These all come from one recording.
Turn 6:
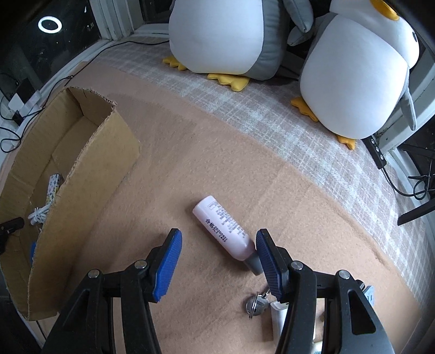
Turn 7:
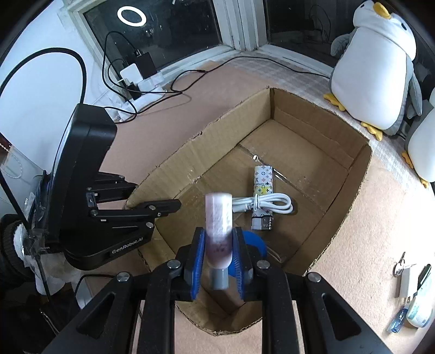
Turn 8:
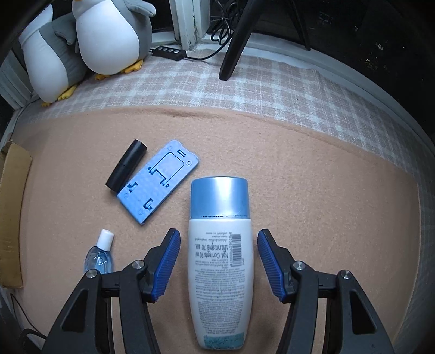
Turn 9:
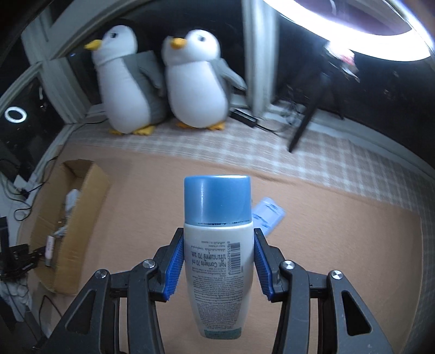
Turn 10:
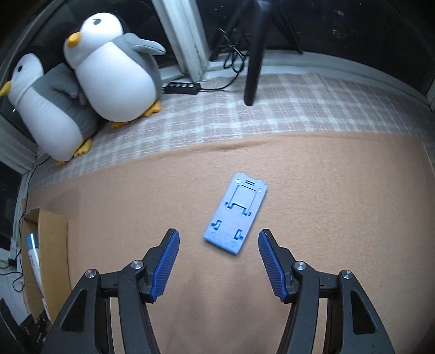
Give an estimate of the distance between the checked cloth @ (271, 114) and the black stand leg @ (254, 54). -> About 8.7 centimetres, straight-line.
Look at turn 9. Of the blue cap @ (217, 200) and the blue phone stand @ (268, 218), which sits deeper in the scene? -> The blue phone stand.
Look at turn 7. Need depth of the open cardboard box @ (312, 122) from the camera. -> Approximately 19.4 centimetres.
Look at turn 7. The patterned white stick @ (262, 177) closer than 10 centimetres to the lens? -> No
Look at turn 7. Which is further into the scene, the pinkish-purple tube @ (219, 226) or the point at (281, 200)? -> The more distant is the point at (281, 200).
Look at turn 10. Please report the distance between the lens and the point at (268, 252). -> I'd say 9.1 centimetres.
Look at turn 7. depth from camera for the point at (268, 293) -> 5.9 centimetres, roughly.
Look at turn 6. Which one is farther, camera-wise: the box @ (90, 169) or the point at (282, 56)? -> The more distant is the point at (282, 56).
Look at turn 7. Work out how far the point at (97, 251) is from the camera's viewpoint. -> 9.0 centimetres from the camera.
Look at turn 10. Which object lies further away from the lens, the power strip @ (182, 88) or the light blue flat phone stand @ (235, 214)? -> The power strip, I'd say.
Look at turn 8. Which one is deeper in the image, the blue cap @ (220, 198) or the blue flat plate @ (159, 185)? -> That's the blue flat plate.
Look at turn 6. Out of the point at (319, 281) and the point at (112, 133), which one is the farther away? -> That would be the point at (112, 133).
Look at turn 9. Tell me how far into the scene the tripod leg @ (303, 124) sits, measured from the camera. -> About 24.8 centimetres.
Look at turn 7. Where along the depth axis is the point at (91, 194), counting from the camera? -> Depth: 12.9 centimetres.
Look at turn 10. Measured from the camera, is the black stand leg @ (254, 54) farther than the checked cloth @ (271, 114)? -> No
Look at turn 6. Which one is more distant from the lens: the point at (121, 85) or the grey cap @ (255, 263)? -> The point at (121, 85) is the farther one.
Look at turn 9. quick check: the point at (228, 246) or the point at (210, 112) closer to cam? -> Going with the point at (228, 246).
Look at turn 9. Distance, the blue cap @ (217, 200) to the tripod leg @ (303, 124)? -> The distance is about 24.5 centimetres.
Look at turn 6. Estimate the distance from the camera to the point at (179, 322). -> 10.9 centimetres.
